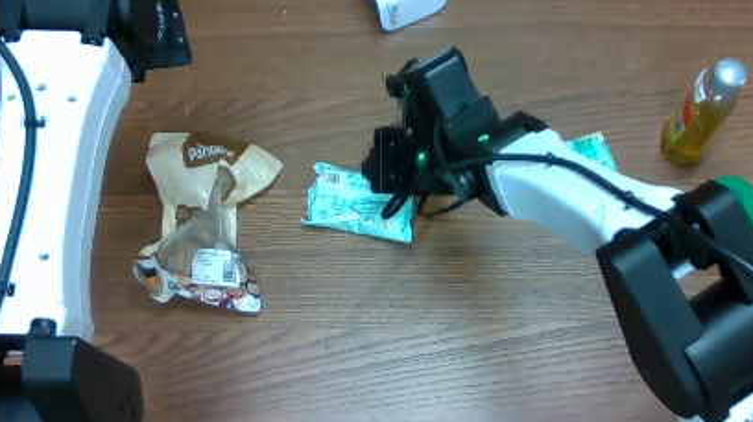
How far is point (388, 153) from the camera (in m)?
0.840
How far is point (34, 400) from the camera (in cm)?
42.6
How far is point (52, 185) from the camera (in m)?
0.454
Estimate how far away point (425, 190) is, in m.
0.864
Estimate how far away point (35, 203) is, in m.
0.448
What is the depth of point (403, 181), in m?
0.849
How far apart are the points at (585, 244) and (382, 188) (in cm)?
28.6
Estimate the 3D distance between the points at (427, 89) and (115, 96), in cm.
31.5
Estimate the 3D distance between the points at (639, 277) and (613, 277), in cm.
1.9
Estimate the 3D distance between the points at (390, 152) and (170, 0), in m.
0.253
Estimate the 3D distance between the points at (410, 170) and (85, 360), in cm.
45.2
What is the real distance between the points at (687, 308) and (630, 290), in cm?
3.7
